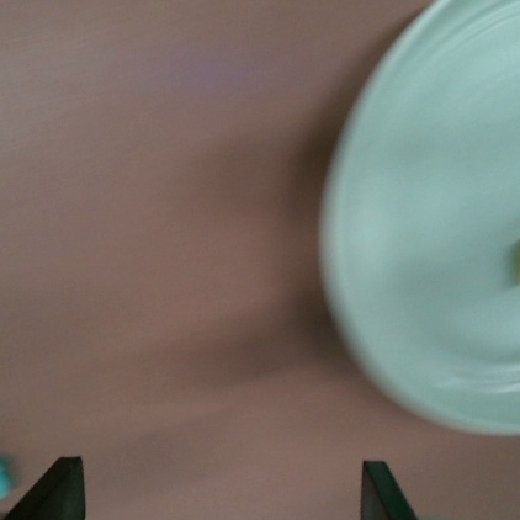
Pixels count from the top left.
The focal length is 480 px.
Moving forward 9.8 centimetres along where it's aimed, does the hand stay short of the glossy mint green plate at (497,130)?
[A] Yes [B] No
B
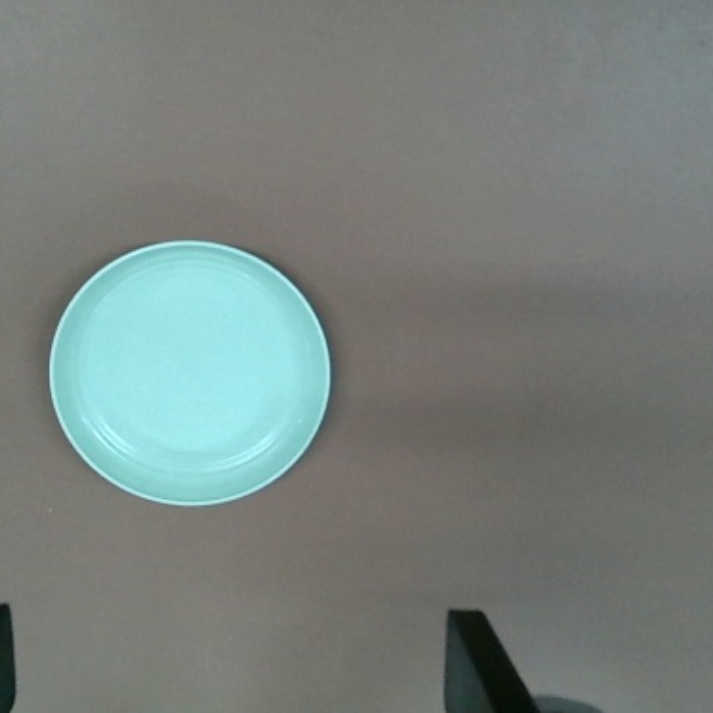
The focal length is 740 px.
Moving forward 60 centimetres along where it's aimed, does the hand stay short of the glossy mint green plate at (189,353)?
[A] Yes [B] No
B
